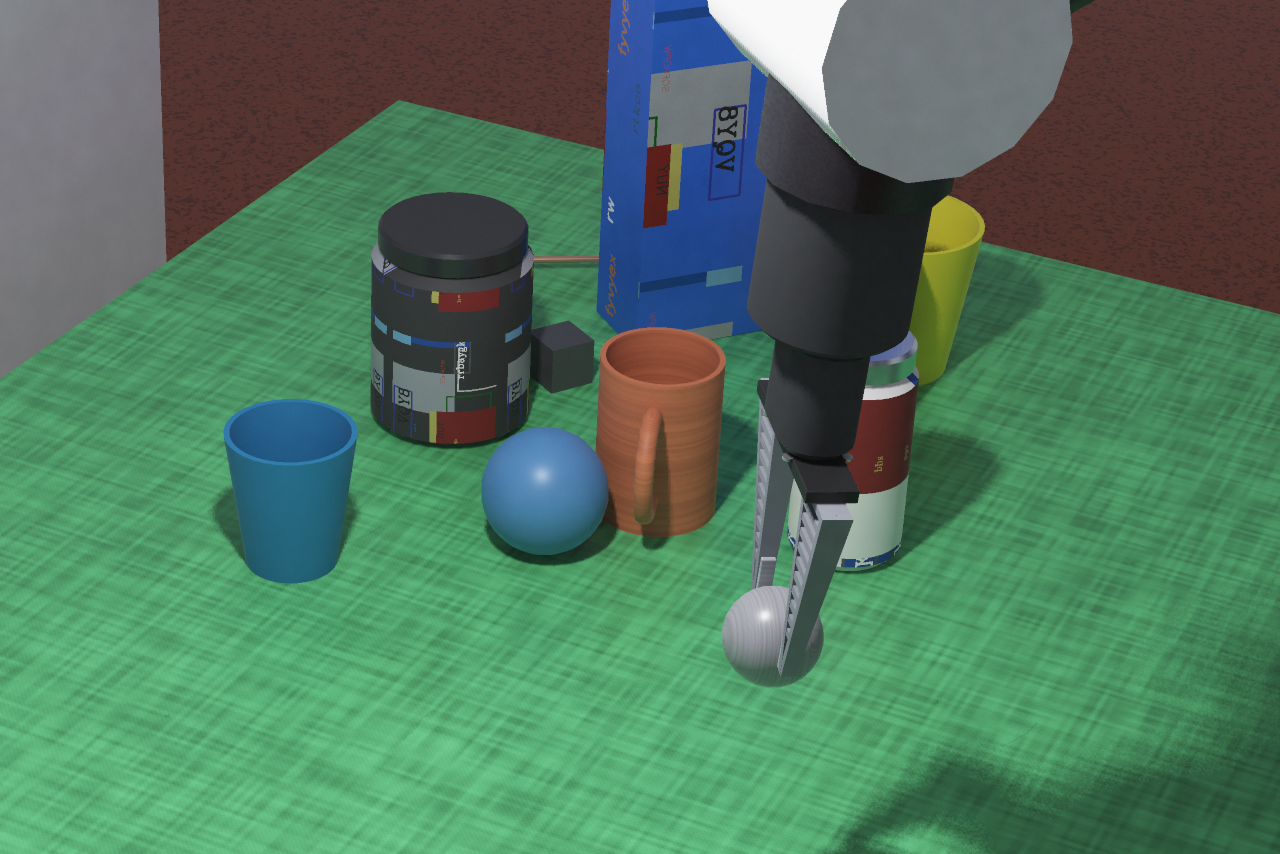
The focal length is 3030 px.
<question>Report the depth value at the spot at pixel column 286, row 469.
[a] 85 centimetres
[b] 151 centimetres</question>
<answer>b</answer>
<question>I'd like to know the distance between the spot at pixel column 175, row 327 and the mug at column 660, row 429.
[a] 36 centimetres
[b] 24 centimetres</question>
<answer>a</answer>
<question>Give the depth of the ball at column 763, row 637 relative to the camera.
[a] 265 centimetres
[b] 59 centimetres
[c] 28 centimetres
[d] 125 centimetres</question>
<answer>d</answer>
<question>How far off is the mug at column 660, row 429 from whoever took this picture?
[a] 244 centimetres
[b] 158 centimetres</question>
<answer>b</answer>
